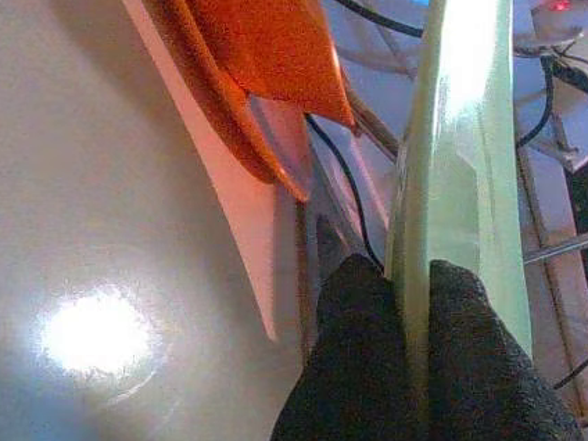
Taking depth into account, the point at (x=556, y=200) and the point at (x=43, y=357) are 0.61 m apart.
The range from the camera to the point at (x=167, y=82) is 0.24 m.
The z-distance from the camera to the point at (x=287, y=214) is 0.35 m.
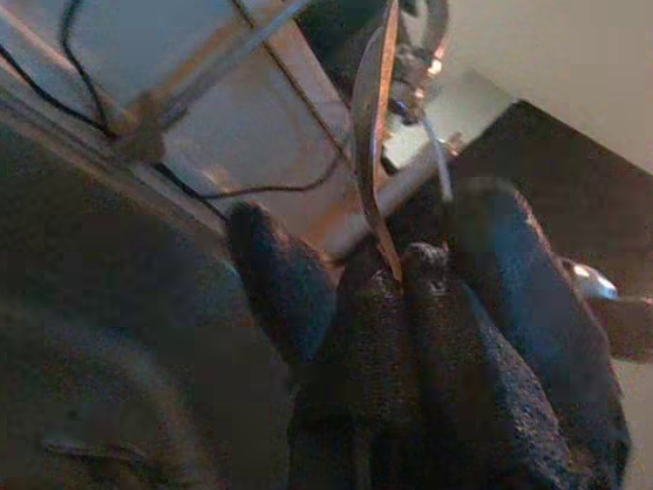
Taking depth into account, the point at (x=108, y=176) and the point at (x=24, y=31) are 0.14 m apart.
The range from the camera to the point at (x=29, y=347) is 0.47 m.
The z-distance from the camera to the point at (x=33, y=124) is 0.40 m.
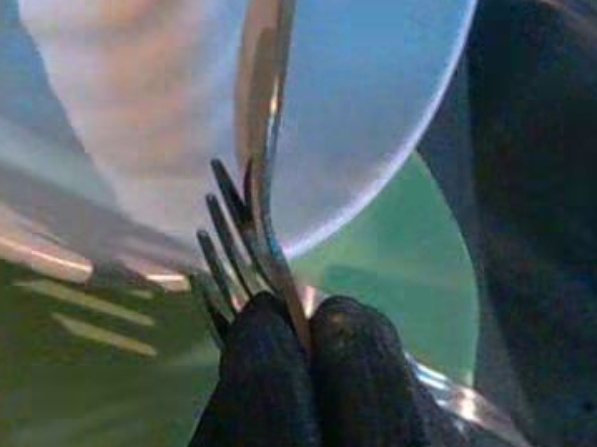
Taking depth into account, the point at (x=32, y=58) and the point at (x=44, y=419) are 0.07 m apart.
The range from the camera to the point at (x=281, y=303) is 0.09 m.
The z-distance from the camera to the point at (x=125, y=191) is 0.13 m.
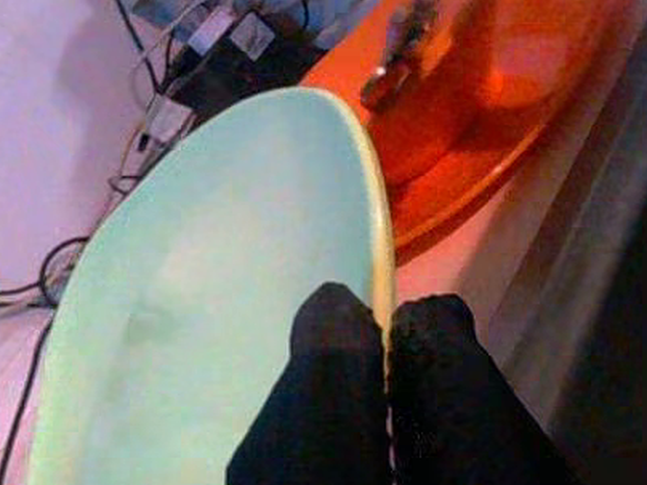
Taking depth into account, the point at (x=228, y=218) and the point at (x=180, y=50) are 0.58 m apart.
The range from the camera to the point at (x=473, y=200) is 0.29 m.
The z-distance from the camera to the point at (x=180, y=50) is 0.73 m.
